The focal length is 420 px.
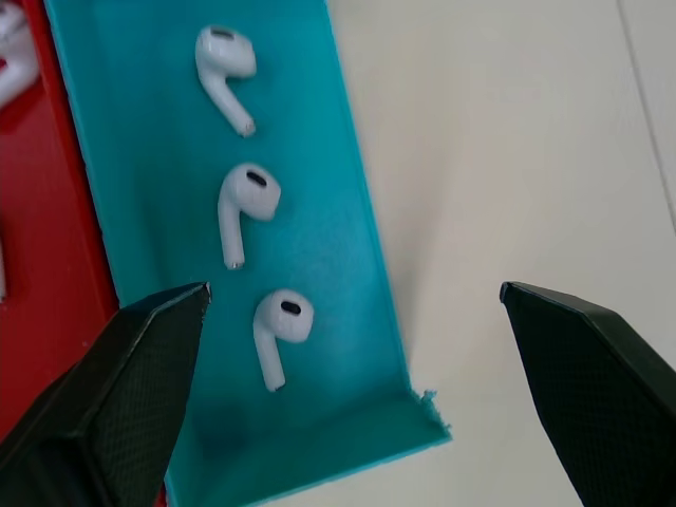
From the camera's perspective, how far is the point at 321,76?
6.23 inches

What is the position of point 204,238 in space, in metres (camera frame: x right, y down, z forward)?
(-0.044, -0.005, 0.145)

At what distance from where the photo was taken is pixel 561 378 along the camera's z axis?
0.250ft

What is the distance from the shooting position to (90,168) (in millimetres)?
102

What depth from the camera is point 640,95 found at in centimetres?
18.7

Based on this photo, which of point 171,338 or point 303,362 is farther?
point 303,362

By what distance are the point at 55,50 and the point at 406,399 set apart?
15.3cm

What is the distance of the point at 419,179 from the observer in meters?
0.17

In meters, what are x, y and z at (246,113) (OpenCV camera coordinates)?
(-0.030, -0.049, 0.145)

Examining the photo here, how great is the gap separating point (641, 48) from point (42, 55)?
233 mm

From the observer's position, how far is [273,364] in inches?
5.63

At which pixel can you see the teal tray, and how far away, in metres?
(317, 222), 0.157 metres

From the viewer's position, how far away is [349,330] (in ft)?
0.52

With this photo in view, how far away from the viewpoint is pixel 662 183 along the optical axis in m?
0.19

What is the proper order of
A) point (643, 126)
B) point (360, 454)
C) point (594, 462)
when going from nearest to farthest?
point (594, 462) < point (360, 454) < point (643, 126)

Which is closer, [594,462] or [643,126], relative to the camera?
[594,462]

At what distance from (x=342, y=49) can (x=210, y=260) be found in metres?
0.10

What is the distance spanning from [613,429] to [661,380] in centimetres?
1.1
